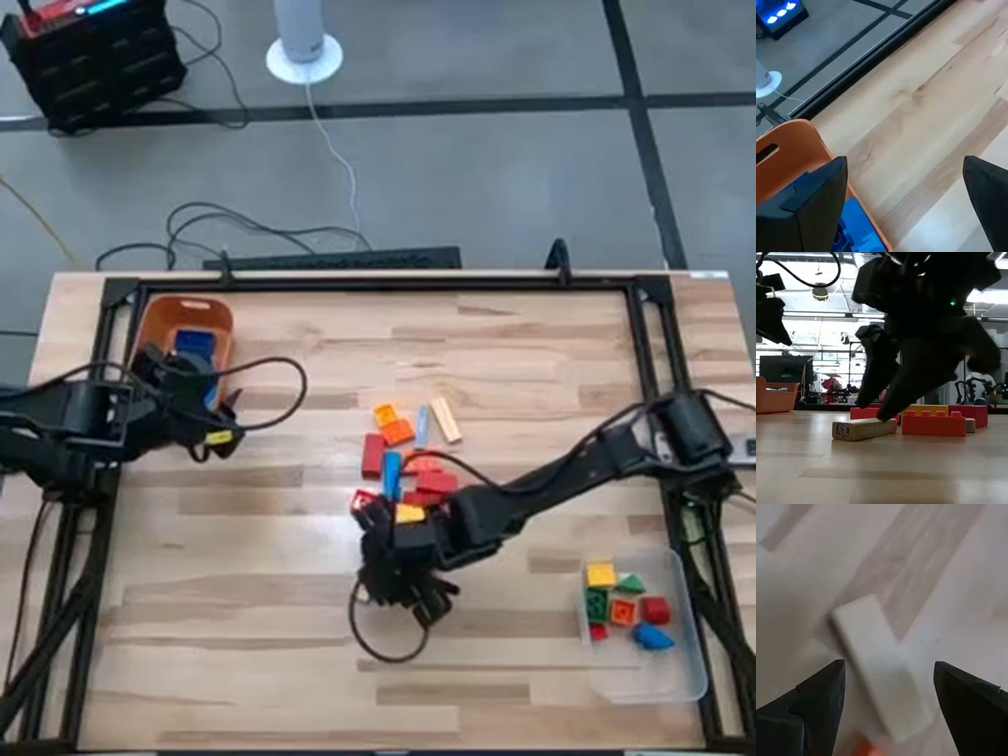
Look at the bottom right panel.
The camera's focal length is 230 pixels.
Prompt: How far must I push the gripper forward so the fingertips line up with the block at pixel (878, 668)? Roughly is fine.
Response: Approximately 0.02 metres

